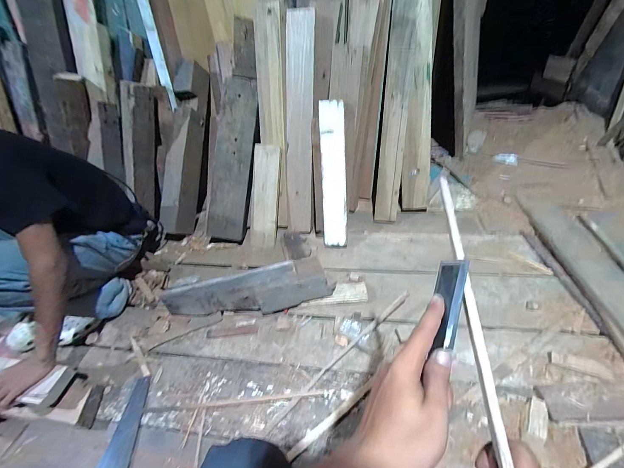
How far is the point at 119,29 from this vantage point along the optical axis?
1.02 meters

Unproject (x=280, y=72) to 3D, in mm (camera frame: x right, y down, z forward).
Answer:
(-108, -552, 967)

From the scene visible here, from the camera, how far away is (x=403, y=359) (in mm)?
258

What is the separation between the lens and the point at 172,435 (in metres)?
0.69

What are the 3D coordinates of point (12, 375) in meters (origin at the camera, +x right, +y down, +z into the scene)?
(-0.716, 0.338, 0.675)

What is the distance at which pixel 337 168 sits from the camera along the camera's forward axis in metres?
0.99

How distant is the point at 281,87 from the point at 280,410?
990 millimetres

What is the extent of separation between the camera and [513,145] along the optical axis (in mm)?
1394

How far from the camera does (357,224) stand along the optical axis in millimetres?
1160

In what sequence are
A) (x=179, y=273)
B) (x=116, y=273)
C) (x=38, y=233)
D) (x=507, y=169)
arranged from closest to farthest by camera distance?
(x=38, y=233) → (x=116, y=273) → (x=179, y=273) → (x=507, y=169)

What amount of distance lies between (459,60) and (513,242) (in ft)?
2.34

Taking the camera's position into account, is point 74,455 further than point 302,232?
No

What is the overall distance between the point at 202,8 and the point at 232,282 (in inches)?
42.65

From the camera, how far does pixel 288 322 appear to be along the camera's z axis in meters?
0.88

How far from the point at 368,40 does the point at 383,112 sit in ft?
0.76

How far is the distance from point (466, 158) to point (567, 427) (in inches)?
43.19

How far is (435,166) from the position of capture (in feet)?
4.35

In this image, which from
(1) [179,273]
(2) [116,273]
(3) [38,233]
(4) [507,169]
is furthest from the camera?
(4) [507,169]

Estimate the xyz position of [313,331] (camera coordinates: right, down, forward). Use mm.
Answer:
(5, 294, 852)

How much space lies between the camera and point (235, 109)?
1.03m

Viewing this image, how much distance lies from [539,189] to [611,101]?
645mm

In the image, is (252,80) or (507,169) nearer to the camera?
(252,80)

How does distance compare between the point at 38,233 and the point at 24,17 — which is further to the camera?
the point at 24,17
